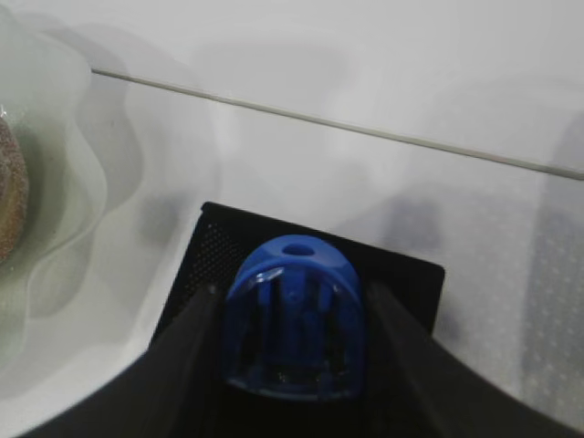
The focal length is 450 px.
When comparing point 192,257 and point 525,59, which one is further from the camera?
point 525,59

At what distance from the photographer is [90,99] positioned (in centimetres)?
28.3

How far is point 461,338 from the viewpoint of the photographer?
8.50 inches

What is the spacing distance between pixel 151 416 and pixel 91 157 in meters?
0.168

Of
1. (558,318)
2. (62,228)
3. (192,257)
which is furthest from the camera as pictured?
(62,228)

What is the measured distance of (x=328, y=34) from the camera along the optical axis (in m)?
0.280

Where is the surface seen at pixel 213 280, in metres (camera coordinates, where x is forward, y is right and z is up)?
(0.132, -0.024, -0.024)

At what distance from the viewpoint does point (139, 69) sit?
0.938 feet

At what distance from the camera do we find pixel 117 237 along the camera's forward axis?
25.0cm

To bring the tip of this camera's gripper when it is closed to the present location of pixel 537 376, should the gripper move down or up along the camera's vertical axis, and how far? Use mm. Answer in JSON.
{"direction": "down", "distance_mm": 55}

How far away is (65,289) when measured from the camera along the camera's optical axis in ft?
0.792

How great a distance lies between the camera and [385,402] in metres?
0.090

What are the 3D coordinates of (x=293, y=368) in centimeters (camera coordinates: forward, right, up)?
(10.7, 0.0, -4.0)

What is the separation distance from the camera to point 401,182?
24.4 centimetres

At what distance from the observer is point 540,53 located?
261 mm

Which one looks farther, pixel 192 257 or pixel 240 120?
pixel 240 120

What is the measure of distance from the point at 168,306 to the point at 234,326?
3.0 cm

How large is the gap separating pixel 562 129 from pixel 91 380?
0.279 m

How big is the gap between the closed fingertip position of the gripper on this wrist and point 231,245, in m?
0.024

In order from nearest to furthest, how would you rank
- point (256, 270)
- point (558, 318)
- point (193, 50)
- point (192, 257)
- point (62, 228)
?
point (256, 270) < point (192, 257) < point (558, 318) < point (62, 228) < point (193, 50)

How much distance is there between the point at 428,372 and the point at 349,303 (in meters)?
0.031

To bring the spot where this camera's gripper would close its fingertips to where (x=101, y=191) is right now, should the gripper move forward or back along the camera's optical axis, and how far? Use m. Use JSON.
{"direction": "forward", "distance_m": 0.086}

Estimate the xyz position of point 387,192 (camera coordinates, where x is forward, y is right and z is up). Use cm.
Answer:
(24.3, 5.1, 0.5)

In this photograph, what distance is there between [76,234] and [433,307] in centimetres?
20.4

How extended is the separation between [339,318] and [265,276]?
0.020 metres

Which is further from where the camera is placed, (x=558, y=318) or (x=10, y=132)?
(x=10, y=132)

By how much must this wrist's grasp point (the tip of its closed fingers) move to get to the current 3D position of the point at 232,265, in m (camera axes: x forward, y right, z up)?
(0.011, -0.017, 0.007)
